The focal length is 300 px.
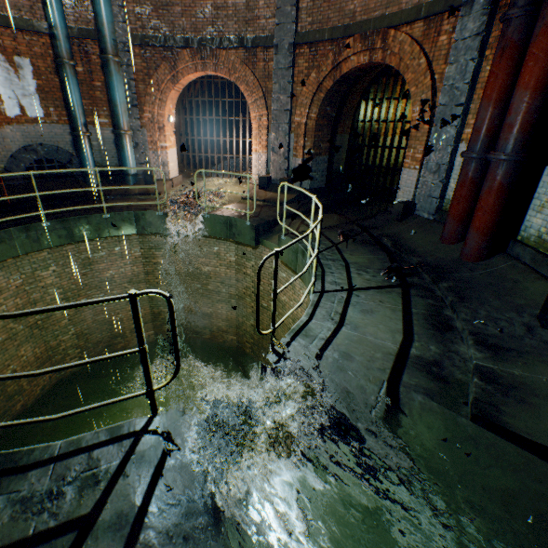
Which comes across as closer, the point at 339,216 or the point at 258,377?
the point at 339,216

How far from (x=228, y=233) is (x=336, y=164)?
617 centimetres

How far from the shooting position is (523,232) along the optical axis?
5.16 meters

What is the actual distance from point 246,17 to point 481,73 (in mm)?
7356

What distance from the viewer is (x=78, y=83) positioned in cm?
909

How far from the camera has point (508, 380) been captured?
3077 mm

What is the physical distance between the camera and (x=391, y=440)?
2649 mm

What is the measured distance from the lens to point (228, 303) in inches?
403

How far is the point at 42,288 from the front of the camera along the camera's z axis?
808 cm

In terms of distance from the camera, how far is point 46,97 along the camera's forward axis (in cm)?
909

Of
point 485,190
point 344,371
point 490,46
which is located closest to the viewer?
point 344,371

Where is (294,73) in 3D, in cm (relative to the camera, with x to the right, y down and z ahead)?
(65, -642, 941)

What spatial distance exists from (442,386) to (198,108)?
57.0 ft

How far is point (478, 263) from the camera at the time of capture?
538 centimetres

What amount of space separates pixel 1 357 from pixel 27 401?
171 centimetres

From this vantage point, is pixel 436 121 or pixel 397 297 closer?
pixel 397 297

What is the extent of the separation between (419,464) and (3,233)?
29.5 feet

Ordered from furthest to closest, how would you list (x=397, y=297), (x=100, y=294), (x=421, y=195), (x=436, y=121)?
(x=100, y=294), (x=421, y=195), (x=436, y=121), (x=397, y=297)

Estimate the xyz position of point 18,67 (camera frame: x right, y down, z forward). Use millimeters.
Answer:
(-7577, -6118, 8460)

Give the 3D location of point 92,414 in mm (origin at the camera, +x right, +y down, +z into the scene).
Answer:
(-6494, 5011, 10591)

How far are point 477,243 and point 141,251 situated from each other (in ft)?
29.2

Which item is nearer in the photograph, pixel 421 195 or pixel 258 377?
pixel 421 195

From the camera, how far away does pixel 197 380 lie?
40.2 ft
